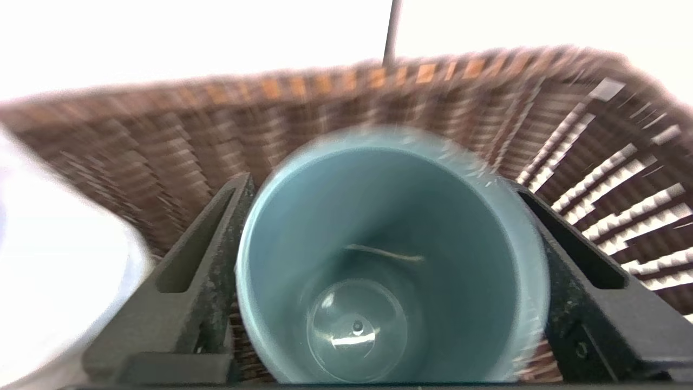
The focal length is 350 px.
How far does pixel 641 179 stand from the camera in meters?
0.148

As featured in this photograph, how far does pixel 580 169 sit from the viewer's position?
6.74 inches

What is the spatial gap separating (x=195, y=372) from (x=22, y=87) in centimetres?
13.8

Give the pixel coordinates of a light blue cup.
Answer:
(390,243)

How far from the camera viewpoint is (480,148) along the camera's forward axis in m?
0.178

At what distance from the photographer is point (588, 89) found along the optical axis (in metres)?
0.154

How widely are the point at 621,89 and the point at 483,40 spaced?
0.065m

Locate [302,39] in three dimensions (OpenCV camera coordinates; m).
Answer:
(-0.017, -0.060, 0.134)

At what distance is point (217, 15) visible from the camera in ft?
0.394

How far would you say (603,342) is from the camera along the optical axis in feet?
0.232

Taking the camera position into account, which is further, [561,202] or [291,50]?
[561,202]

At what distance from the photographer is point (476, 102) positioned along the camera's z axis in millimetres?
151

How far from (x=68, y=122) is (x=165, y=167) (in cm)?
3.6

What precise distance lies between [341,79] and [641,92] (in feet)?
0.423

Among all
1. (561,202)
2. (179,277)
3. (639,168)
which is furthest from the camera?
(561,202)

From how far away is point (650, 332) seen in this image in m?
0.067

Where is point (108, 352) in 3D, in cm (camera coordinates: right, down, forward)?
(-4.3, 2.8, 6.2)

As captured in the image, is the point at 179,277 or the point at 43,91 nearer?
the point at 179,277
